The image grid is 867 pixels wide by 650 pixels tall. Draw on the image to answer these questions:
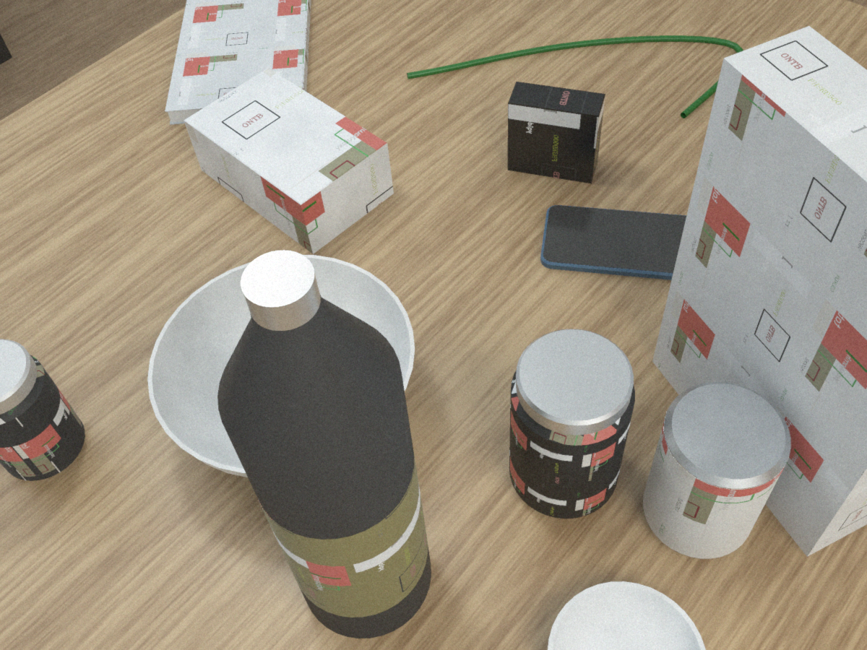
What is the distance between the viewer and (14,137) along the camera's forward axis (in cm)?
91.5

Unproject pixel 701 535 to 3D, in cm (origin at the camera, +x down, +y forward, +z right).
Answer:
(13.4, 57.5, 17.0)

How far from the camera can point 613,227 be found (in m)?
0.782

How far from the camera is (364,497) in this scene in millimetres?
441

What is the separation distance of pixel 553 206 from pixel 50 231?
0.460m

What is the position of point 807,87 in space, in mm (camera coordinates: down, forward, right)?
(-122, 462, 191)

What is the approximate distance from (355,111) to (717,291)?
0.464 m

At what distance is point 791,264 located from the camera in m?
0.496

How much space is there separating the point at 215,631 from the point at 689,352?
0.376 meters

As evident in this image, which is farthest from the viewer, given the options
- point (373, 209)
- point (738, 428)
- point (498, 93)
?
point (498, 93)

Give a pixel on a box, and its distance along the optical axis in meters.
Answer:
(292, 158), 0.779 meters

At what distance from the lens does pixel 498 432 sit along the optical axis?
675 millimetres

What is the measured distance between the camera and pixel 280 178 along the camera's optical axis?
0.765m

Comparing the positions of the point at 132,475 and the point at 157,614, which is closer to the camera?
the point at 157,614

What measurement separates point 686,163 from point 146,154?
0.518 m

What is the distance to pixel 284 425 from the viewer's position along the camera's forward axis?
1.294ft

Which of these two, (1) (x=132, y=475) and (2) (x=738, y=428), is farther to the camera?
(1) (x=132, y=475)

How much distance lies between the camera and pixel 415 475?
493 millimetres
